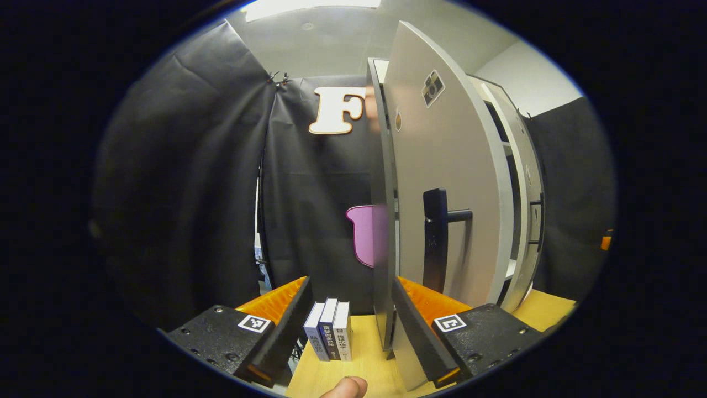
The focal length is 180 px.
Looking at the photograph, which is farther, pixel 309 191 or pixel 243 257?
pixel 309 191

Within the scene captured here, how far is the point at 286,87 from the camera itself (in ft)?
2.171

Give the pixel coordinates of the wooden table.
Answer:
[359, 370]

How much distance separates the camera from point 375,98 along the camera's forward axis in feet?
1.097

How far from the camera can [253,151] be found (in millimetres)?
538

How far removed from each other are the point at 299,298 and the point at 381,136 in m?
0.331

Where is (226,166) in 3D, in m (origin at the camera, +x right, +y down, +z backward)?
(-0.389, -0.123, -0.434)

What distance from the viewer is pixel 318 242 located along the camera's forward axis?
0.650m

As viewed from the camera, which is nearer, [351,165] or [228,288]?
[228,288]

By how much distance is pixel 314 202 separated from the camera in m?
0.657

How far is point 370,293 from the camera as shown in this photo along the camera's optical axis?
0.631 meters

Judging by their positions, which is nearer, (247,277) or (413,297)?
(413,297)

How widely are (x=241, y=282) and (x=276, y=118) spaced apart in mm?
737

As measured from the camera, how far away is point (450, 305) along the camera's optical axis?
0.266ft

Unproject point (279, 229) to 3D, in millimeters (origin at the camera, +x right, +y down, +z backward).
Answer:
(-270, 116, -606)

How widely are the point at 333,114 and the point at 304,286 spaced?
72.6cm

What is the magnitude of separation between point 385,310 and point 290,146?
2.306 ft

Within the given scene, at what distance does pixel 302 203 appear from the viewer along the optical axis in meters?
0.650
